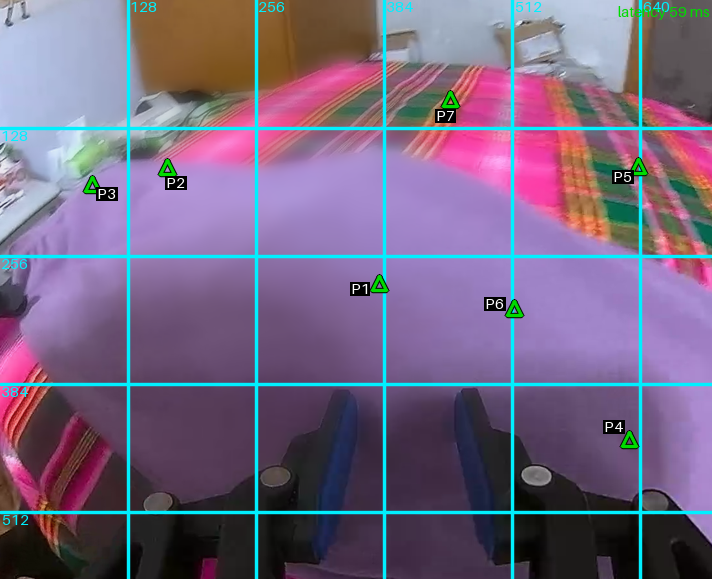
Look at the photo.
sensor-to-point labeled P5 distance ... 28.3 cm
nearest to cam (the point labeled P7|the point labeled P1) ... the point labeled P1
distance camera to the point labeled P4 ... 10.7 cm
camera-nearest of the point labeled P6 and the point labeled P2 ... the point labeled P6
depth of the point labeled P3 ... 29.3 cm
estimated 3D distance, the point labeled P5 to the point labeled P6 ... 26.2 cm
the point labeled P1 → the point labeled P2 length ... 25.1 cm
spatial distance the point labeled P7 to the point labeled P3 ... 40.1 cm
